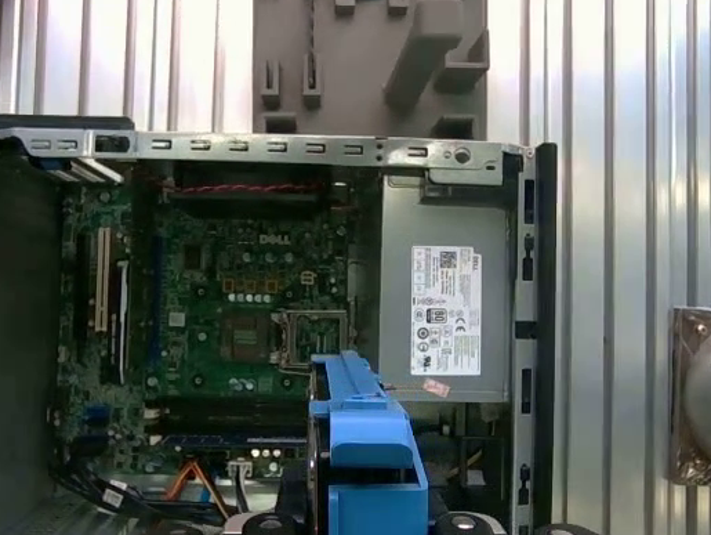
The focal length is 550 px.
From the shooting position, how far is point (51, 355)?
1.415 ft

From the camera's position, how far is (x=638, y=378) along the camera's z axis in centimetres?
51.0

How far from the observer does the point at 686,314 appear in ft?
1.667

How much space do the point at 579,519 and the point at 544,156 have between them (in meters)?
0.350

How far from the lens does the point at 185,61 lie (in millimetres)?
485

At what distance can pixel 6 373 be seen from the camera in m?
0.341

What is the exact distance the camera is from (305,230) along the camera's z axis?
1.541 ft

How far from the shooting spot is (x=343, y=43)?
0.491 m

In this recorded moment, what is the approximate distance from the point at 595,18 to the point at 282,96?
0.301m

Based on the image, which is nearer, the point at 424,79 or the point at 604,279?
the point at 424,79

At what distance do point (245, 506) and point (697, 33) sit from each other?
1.908 ft

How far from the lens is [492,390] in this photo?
13.16 inches

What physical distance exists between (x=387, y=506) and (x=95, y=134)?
0.275 meters

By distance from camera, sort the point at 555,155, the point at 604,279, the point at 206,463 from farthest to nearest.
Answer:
the point at 604,279, the point at 206,463, the point at 555,155

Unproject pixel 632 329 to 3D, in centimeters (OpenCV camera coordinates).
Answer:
(25.3, 5.7, 51.1)

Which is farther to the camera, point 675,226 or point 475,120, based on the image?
point 675,226

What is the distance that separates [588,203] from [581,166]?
0.035m

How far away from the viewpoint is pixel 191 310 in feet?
1.501

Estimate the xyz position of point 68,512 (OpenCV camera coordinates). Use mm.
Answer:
(-223, 190, 406)

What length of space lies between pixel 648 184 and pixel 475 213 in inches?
10.71

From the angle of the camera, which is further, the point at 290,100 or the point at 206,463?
the point at 290,100

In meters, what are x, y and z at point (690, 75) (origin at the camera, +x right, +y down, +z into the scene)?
(0.313, -0.179, 0.529)

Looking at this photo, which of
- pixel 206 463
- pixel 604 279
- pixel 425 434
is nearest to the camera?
pixel 206 463
